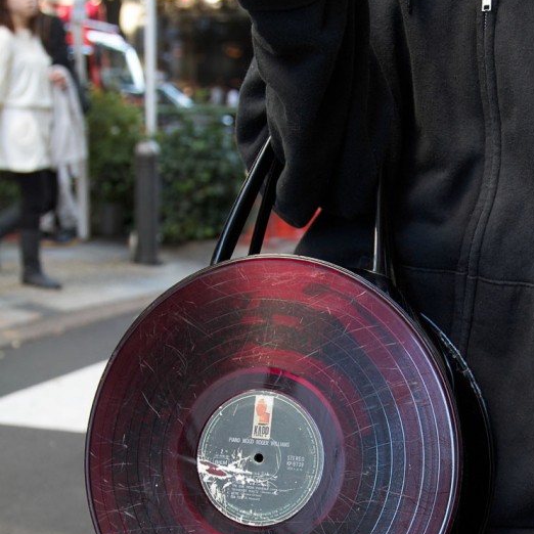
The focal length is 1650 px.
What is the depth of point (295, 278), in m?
1.273
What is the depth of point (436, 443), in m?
1.245
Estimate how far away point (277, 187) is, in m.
1.374
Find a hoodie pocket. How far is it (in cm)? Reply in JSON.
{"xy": [533, 401], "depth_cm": 134.5}
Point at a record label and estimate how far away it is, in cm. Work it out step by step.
Pixel: (260, 458)
Edge pixels: (253, 525), (268, 391)
Size in pixels = √((268 - 253)² + (525 - 391)²) = 135 px
Physical size ≈ 10.4 cm
Depth = focal length × physical size / size in pixels = 1650 × 10.4 / 135 = 127.1 cm
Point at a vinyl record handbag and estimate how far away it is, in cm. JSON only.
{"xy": [286, 453], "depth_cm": 127.7}
